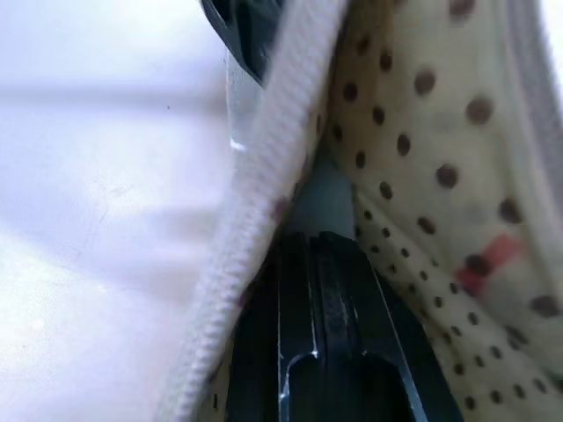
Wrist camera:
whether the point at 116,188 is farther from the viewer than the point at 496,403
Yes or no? Yes
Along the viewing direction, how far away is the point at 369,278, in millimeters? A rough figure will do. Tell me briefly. The point at 369,278 sits about 69 mm away.
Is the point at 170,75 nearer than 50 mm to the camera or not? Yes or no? No
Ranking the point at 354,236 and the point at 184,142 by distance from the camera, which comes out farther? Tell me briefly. That would be the point at 184,142.
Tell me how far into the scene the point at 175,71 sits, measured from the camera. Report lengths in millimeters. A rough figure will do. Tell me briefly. It's about 120 mm away.
